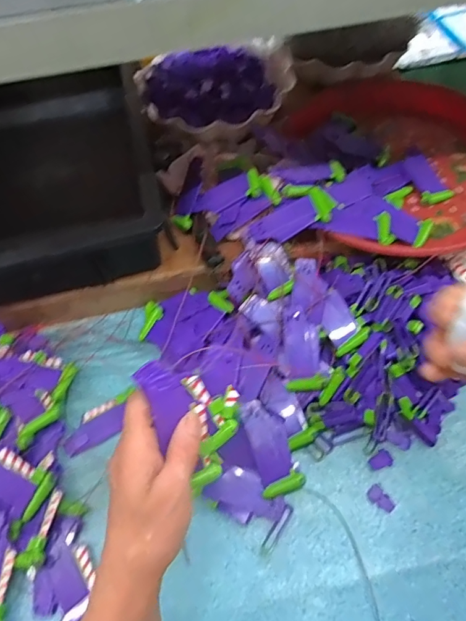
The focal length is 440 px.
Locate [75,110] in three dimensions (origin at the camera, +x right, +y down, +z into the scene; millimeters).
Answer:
(-254, -324, 701)

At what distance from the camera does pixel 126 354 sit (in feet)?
1.745

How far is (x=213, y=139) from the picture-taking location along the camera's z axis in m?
0.570

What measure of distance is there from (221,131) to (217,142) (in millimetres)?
16

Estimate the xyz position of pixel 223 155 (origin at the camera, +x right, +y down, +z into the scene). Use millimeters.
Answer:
(-12, -202, 555)

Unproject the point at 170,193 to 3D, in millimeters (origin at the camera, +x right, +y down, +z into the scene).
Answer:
(-79, -150, 550)

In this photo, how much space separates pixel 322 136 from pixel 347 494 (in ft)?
1.480

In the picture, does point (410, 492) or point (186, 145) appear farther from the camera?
point (186, 145)

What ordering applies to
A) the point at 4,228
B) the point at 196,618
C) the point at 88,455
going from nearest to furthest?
the point at 196,618
the point at 88,455
the point at 4,228

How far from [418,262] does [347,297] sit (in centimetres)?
9.0

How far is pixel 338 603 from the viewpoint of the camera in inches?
15.78

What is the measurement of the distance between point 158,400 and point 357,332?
0.241 meters

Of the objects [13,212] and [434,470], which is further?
[13,212]

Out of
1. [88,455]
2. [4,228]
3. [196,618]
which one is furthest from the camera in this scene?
[4,228]

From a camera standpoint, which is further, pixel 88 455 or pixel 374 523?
pixel 88 455

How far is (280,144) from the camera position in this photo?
0.556 meters

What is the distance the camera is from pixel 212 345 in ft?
1.639

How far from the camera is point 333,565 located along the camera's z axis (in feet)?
1.361

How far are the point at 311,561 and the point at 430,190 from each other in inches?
17.31

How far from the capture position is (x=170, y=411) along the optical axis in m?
0.326

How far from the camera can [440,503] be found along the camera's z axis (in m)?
0.430

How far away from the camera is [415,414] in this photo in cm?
45.7

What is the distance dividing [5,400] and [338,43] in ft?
2.035
